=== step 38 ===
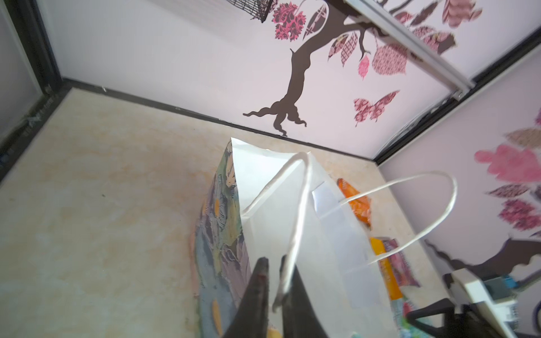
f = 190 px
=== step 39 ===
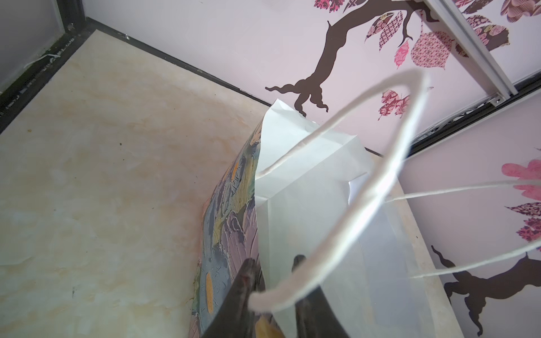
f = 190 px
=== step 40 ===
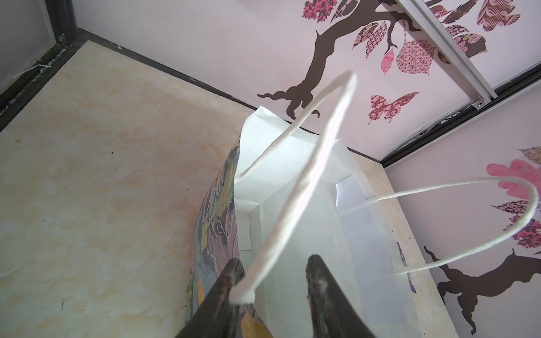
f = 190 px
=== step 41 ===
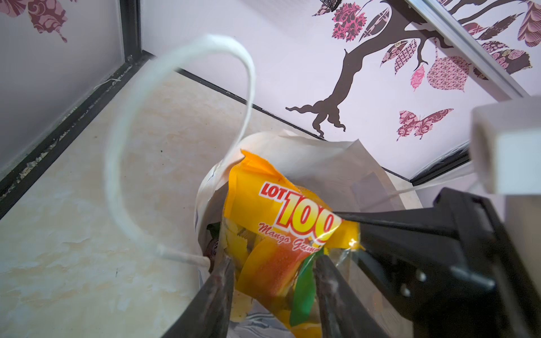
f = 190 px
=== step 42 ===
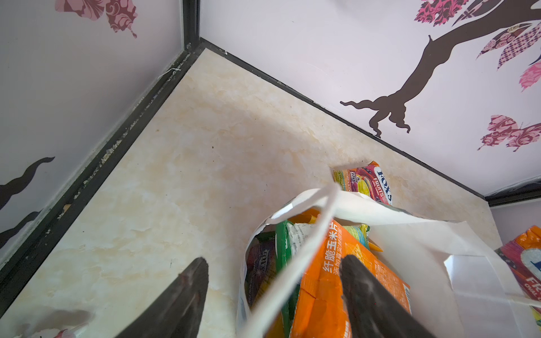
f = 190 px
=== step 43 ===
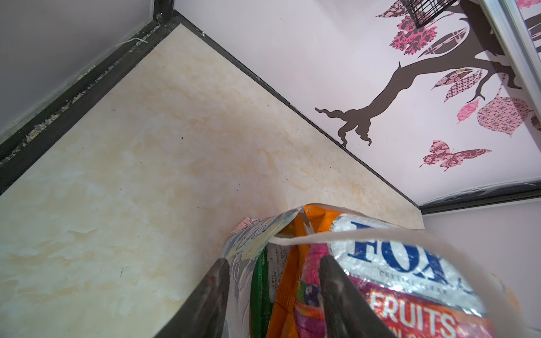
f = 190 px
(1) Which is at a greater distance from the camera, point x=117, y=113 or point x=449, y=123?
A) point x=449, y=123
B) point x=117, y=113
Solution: A
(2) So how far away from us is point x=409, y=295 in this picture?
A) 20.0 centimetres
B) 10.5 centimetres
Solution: B
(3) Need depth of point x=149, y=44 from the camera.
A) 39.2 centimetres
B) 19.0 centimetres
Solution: A
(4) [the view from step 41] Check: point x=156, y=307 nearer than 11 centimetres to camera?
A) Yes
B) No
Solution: B
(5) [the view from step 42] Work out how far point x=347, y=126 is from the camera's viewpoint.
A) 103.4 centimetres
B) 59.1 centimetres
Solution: B
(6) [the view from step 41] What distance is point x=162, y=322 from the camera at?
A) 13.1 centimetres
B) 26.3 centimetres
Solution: B
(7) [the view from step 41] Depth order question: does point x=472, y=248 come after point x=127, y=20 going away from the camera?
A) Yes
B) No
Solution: B
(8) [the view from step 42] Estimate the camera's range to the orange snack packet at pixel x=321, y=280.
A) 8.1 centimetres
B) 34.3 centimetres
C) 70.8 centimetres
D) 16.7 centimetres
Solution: D
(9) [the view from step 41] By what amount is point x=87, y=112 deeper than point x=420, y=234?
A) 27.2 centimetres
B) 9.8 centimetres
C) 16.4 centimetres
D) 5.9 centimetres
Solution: A
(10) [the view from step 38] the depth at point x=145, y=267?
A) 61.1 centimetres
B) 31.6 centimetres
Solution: B
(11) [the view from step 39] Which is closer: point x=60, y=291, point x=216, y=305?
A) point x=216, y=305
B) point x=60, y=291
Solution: A
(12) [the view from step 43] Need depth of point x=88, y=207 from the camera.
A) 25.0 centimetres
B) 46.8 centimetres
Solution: A
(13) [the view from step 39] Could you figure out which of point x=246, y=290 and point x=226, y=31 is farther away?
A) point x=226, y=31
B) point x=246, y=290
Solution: A
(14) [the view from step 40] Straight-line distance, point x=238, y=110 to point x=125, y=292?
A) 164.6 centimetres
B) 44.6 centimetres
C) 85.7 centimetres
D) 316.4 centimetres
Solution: B
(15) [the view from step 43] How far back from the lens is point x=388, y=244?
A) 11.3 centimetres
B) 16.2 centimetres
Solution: A
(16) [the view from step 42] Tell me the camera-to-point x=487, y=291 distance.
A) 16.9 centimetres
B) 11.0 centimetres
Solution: A
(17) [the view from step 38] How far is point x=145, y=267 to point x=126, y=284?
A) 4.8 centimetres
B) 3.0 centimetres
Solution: B
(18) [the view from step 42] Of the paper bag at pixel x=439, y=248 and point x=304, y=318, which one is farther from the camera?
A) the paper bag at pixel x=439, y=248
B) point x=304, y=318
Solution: A
